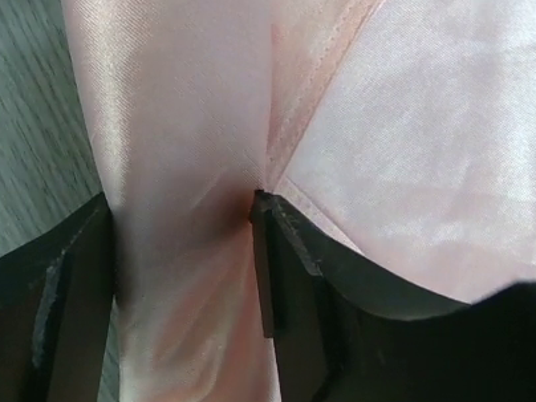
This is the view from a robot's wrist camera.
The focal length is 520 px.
### If the gripper were to line up with the cloth at (356, 23), would it shift left or right? Use a full sentence.
To grasp the cloth at (356, 23), the jaws have to slide right.

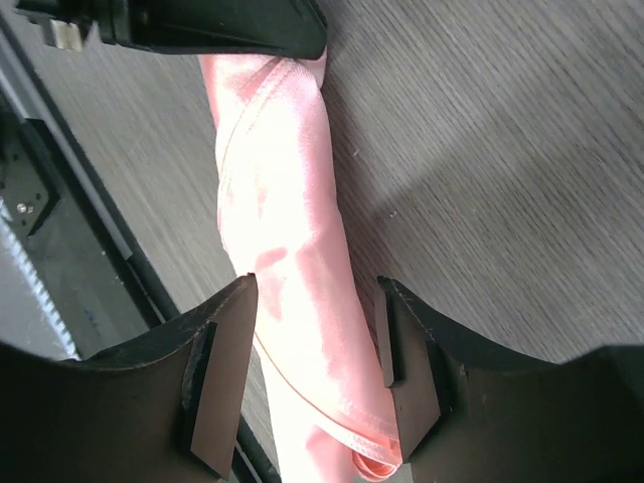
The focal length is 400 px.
### If the gripper were to line up with the pink napkin at (280, 221), would it shift left or right? Use a full sentence.
To grasp the pink napkin at (280, 221), the jaws have to slide left.

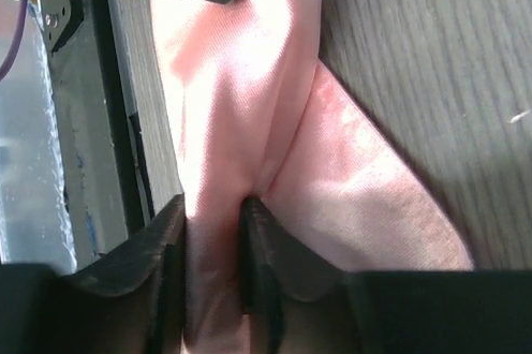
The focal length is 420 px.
### If the gripper were to line up with the pink napkin at (266, 126), would it shift left or right? Use a full sentence.
To grasp the pink napkin at (266, 126), the jaws have to slide right.

